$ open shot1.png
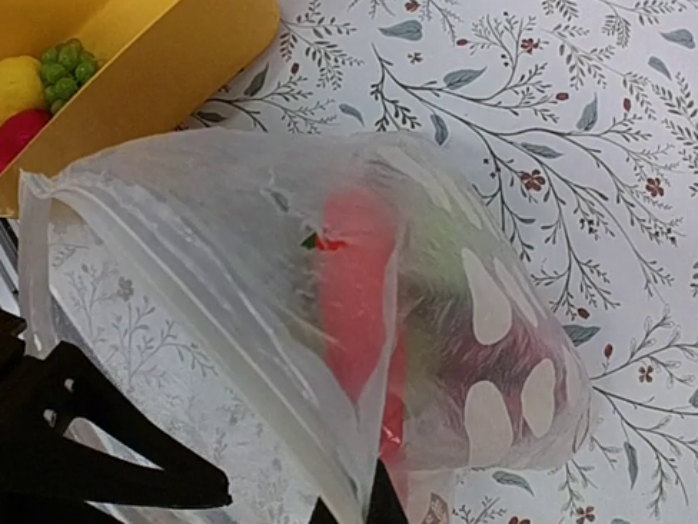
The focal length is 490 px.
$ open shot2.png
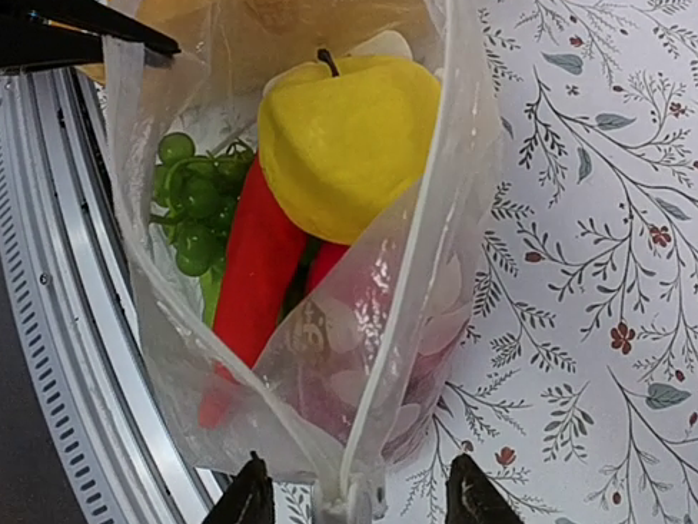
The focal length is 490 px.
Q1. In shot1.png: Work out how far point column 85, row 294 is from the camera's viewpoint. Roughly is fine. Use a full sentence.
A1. The z-distance from the camera to point column 85, row 294 is 369 millimeters.

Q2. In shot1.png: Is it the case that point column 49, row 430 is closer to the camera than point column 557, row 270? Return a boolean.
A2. True

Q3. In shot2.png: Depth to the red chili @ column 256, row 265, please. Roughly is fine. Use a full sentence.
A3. The distance between the lens and the red chili @ column 256, row 265 is 189 millimeters.

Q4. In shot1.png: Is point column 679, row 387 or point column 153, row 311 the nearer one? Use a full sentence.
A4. Comparing point column 679, row 387 with point column 153, row 311, the nearer to the camera is point column 679, row 387.

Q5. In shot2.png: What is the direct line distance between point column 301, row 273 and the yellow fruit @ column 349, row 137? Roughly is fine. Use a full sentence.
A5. Point column 301, row 273 and the yellow fruit @ column 349, row 137 sit about 66 millimeters from each other.

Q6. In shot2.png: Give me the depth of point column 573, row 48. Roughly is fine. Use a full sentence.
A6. Seen from the camera, point column 573, row 48 lies at a depth of 328 millimeters.

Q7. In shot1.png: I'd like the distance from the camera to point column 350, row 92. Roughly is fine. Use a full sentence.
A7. The depth at point column 350, row 92 is 342 millimeters.

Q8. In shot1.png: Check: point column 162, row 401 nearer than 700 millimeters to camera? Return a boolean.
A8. True

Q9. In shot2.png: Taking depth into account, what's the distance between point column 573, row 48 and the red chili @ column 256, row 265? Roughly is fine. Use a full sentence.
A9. From point column 573, row 48 to the red chili @ column 256, row 265 it is 304 millimeters.

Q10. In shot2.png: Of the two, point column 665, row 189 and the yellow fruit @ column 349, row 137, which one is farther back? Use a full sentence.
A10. Of point column 665, row 189 and the yellow fruit @ column 349, row 137, the camera is farther from point column 665, row 189.

